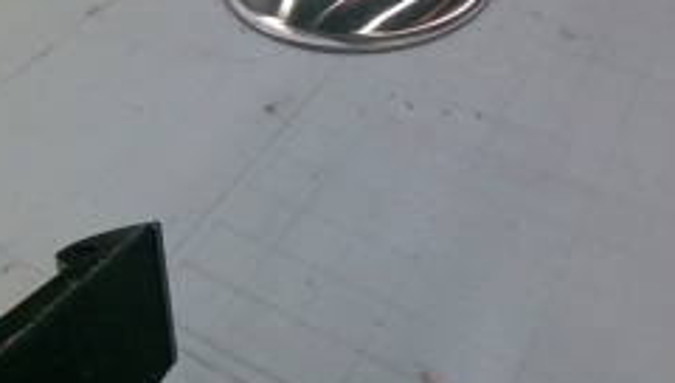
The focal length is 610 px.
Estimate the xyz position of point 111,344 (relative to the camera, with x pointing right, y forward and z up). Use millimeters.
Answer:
(-28, 80, -19)

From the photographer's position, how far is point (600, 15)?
29.6 cm

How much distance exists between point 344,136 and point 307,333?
3.50 inches

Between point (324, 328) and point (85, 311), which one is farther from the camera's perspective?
point (324, 328)

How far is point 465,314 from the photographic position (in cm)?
19.8

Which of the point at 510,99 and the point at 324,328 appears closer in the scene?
the point at 324,328

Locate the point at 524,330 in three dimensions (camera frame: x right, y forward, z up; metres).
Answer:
(0.061, 0.192, -0.045)

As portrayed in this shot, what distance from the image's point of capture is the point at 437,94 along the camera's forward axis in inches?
10.46

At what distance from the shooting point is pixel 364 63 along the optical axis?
0.282 metres

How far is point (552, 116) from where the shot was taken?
253 millimetres

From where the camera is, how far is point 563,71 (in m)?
0.270

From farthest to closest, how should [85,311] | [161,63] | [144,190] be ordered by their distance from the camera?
[161,63]
[144,190]
[85,311]

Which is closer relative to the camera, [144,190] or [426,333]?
[426,333]

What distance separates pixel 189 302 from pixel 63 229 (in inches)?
2.36

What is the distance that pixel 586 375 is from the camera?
0.593 ft

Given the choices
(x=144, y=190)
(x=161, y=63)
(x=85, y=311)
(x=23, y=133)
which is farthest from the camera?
(x=161, y=63)

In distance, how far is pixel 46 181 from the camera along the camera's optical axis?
0.249 m

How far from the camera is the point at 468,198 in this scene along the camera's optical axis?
229 millimetres

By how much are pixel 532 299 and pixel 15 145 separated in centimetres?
21.3

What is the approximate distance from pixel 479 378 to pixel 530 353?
1.9cm

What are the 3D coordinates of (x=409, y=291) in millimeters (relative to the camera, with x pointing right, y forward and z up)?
(25, 205, -34)

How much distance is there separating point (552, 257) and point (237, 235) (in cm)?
11.3

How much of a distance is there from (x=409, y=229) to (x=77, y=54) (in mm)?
181
